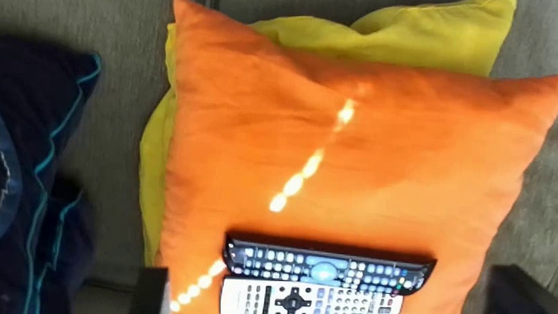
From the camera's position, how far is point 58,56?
0.660m

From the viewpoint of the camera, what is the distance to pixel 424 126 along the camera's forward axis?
573mm

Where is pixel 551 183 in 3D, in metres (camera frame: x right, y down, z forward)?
(0.368, 0.038, 0.841)

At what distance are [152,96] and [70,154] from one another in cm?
13.5

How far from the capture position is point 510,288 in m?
0.149

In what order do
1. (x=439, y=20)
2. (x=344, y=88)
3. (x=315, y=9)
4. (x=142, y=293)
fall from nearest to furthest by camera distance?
(x=142, y=293)
(x=344, y=88)
(x=439, y=20)
(x=315, y=9)

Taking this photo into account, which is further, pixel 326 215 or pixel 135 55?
pixel 135 55

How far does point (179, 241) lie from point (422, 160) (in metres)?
0.256

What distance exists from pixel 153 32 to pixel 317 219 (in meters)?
0.309

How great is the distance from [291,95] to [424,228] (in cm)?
18.8

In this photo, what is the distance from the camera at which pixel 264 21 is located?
2.293ft

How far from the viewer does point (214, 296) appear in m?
0.617

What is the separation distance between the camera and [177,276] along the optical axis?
61.9 centimetres

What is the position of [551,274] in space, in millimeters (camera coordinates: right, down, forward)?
(397, 175, 895)

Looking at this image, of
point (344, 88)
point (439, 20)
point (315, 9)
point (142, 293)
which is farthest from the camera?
point (315, 9)

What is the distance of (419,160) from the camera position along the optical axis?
575 millimetres

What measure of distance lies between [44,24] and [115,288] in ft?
1.262

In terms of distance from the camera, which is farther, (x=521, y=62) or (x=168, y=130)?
(x=521, y=62)

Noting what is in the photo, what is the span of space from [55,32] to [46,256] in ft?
0.871

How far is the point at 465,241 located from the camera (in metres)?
0.618

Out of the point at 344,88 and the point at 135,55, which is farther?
the point at 135,55

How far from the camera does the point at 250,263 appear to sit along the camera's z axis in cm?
58.4

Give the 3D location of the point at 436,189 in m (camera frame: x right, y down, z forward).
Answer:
(0.150, 0.032, 0.584)
